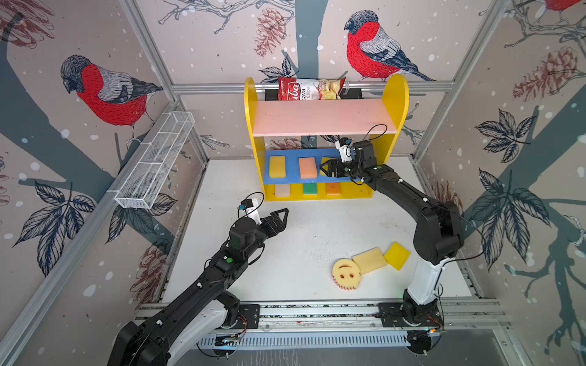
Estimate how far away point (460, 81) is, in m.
0.909
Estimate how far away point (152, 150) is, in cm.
79.2
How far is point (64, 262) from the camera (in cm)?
51.0
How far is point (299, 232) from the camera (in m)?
0.953
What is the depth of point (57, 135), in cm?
53.2
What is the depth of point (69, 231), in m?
0.549
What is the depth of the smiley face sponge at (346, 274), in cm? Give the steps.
Physical size ≈ 10.2 cm
Opposite edges: (336, 283), (356, 264)
Apparent size = √((356 - 336)² + (283 - 264)²) = 28 px
Focal length ≈ 220 px
Depth = focal length × physical size / apparent size = 220 × 10.2 / 28 = 80.1 cm
